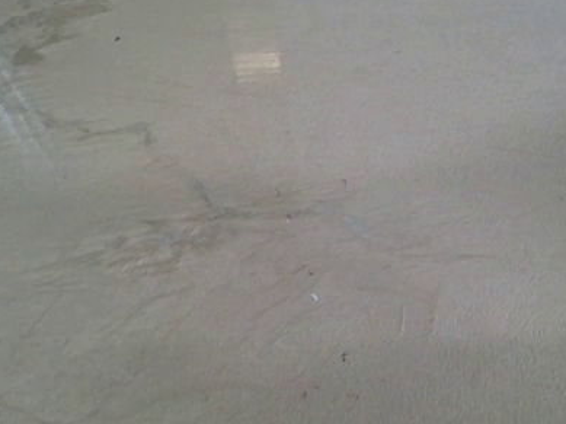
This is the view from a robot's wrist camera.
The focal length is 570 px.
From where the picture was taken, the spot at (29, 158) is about 25.8 cm away.
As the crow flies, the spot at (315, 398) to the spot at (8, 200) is 15.4 cm.
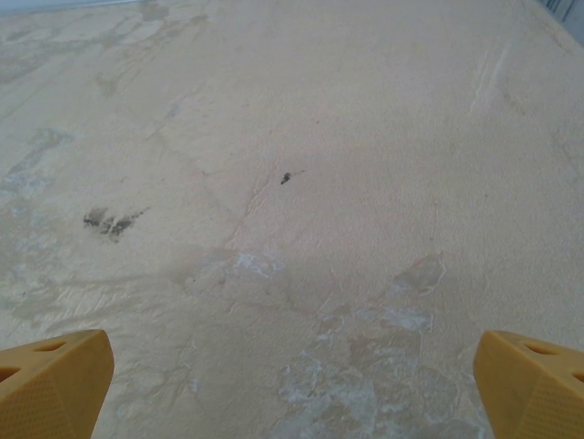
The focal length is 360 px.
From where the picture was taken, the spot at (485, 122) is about 21.9 cm away.
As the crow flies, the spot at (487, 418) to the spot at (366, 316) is 5.5 cm.
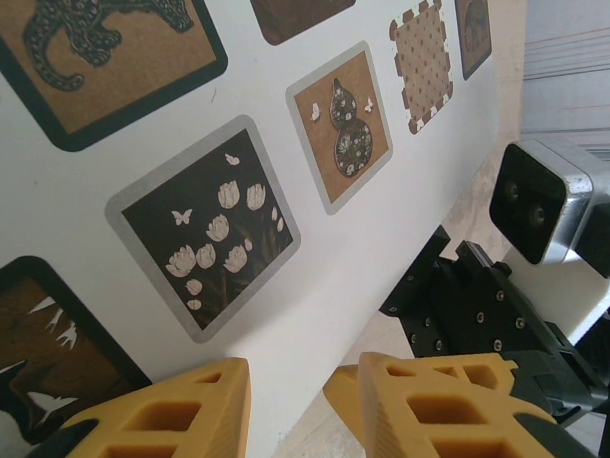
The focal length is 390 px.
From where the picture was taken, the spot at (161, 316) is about 7.7 cm away.
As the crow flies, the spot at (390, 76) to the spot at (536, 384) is 11.5 cm.
